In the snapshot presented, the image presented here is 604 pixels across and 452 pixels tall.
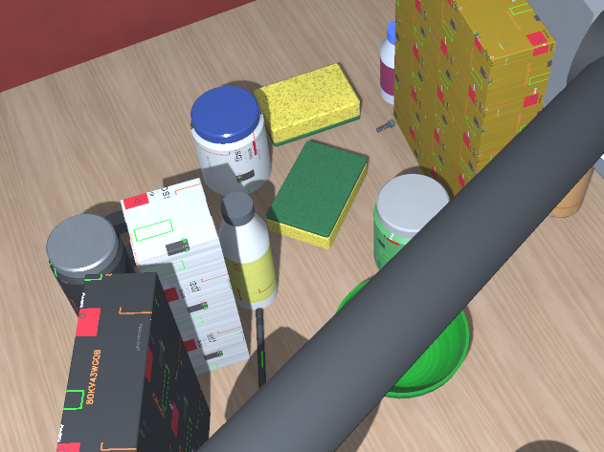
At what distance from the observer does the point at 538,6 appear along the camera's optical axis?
211.6 centimetres

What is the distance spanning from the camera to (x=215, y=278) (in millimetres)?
782

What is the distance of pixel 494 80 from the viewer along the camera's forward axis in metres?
0.757

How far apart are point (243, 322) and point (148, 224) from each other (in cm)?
22.7

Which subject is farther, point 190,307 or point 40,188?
point 40,188

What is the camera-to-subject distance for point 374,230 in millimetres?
918

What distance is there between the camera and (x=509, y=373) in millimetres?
888

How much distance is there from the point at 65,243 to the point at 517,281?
457mm

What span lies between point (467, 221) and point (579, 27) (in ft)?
5.868

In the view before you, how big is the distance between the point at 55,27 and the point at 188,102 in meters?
0.202

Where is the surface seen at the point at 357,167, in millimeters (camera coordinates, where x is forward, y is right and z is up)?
(1009, 62, 65)

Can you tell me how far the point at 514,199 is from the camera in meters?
0.441

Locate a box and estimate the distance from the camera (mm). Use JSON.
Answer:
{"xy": [188, 270], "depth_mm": 760}

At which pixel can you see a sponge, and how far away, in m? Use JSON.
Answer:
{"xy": [307, 104], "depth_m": 1.065}

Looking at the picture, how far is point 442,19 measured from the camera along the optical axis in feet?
2.686

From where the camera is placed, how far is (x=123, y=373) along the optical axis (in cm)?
62.6

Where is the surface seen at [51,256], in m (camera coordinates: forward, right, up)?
(0.841, -0.231, -0.028)

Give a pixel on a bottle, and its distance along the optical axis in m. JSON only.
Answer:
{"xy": [247, 252], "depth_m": 0.860}

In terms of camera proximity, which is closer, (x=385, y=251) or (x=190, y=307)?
(x=190, y=307)

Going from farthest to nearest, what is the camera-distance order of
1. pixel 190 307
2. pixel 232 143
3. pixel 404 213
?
pixel 232 143, pixel 404 213, pixel 190 307
